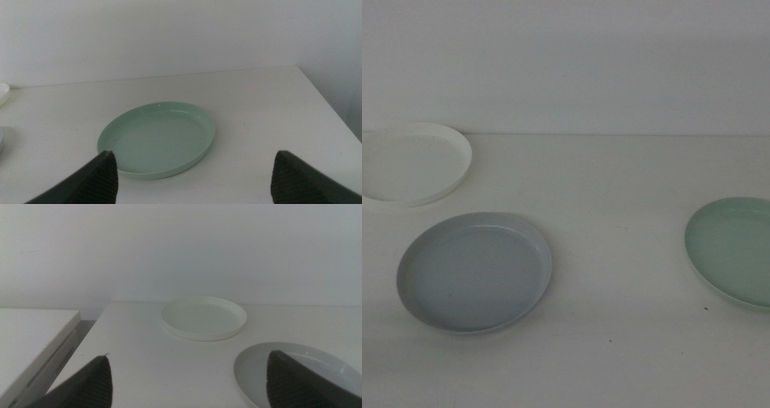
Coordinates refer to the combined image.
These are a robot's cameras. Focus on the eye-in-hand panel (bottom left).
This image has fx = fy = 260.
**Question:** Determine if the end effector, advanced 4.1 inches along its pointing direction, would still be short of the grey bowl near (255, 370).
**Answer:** Yes

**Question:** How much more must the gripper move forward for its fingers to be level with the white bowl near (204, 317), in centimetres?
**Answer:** Roughly 41.6 centimetres

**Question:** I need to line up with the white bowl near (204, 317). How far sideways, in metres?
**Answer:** Right by 0.049 metres

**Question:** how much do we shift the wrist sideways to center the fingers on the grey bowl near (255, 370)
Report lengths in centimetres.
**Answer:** Right by 11.2 centimetres

